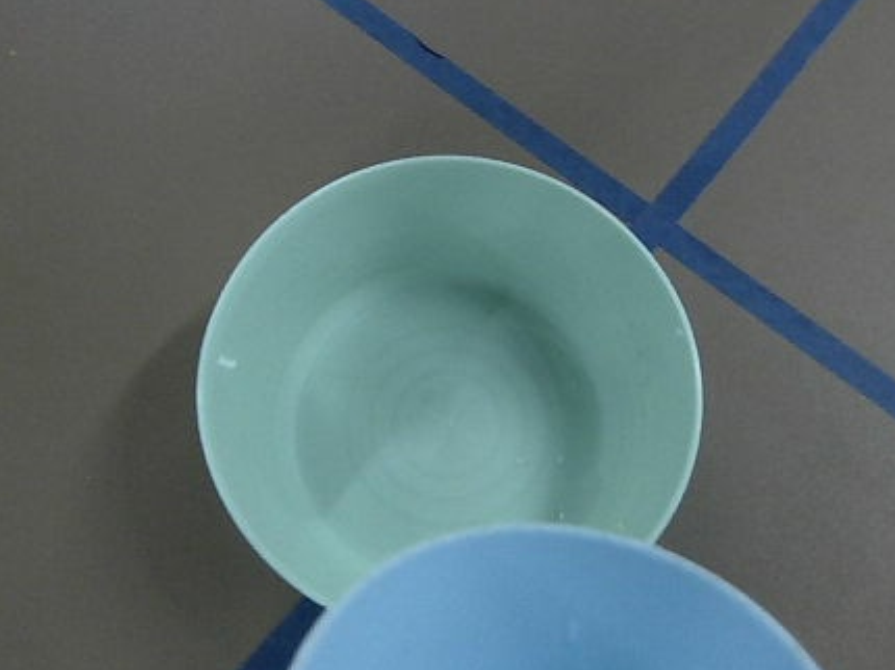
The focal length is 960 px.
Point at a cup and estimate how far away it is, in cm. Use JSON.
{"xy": [446, 348], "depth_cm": 28.1}
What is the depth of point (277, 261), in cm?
25.4
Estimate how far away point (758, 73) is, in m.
0.325
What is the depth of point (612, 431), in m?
0.259
